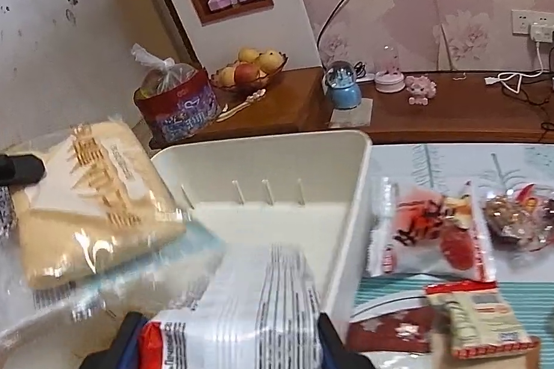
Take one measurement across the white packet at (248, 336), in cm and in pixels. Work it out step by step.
Real size: about 4.6 cm
Opposite edges: (160, 335), (318, 337)
Size in the image = sqrt((318 - 160)^2 + (337 - 335)^2) = 158 px
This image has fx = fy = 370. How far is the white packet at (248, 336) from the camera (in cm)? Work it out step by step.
Distance from the camera = focal length * real size / size in the image = 370 * 4.6 / 158 = 10.8 cm
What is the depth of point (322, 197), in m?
0.38
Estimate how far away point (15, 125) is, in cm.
169.0
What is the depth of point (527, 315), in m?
0.21
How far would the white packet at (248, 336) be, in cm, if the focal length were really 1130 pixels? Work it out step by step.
Distance from the camera = focal length * real size / size in the image = 1130 * 4.6 / 158 = 32.9 cm
